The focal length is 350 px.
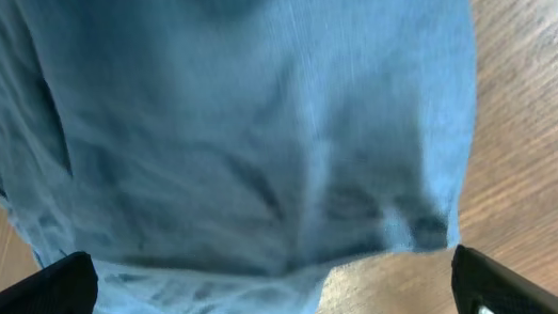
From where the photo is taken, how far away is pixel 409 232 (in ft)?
0.354

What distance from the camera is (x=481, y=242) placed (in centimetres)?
13.4

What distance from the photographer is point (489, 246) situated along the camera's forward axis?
0.134m

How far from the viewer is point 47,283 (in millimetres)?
73

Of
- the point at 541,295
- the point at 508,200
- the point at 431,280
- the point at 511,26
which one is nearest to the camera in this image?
the point at 541,295

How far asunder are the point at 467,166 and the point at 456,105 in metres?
0.030

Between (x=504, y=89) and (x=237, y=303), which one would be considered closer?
(x=504, y=89)

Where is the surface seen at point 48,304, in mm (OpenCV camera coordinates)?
(-51, 33, 74)

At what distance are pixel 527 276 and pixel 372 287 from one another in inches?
2.31

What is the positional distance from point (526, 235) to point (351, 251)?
0.067 m

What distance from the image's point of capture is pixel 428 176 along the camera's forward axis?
10.3 cm

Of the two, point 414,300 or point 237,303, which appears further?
point 414,300

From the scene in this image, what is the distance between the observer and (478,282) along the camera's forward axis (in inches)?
3.39

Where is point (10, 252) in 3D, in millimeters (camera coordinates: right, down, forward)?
(-172, 61, 213)

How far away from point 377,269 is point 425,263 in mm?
20

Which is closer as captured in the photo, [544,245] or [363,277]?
[544,245]

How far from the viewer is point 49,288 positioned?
0.074 m

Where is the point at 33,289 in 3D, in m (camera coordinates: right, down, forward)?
(-0.051, 0.028, 0.069)

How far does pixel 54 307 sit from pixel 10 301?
0.014 metres

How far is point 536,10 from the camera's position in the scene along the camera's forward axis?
0.296 feet

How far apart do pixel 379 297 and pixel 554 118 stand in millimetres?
101

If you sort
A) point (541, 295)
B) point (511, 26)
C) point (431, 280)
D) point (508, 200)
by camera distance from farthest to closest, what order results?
point (431, 280) > point (508, 200) > point (511, 26) > point (541, 295)

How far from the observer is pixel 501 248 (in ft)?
0.439
